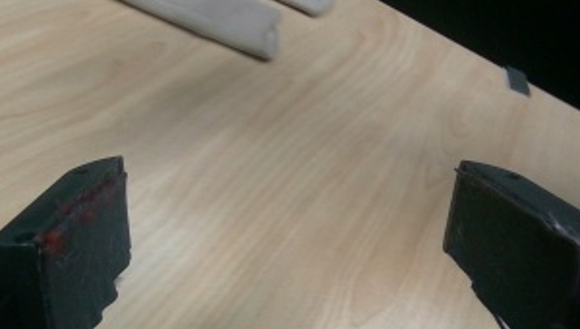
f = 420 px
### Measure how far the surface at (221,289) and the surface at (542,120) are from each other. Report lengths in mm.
357

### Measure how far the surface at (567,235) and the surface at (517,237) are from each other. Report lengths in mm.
11

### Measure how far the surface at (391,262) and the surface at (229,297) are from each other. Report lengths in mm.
99

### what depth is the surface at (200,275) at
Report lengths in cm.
20.4

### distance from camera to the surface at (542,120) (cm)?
41.5

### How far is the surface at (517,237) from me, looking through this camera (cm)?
8.3

